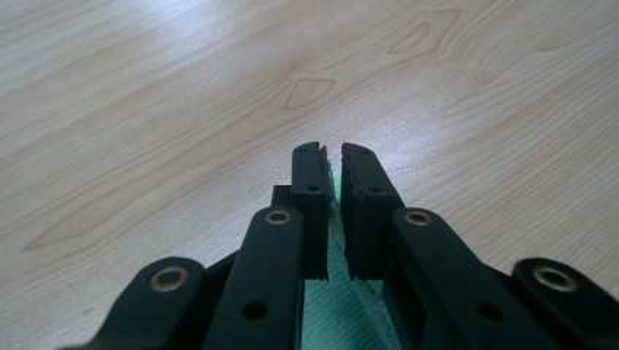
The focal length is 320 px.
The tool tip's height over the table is 3.8 cm.
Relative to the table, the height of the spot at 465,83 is 0.0 cm.
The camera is 13.4 cm above the table.
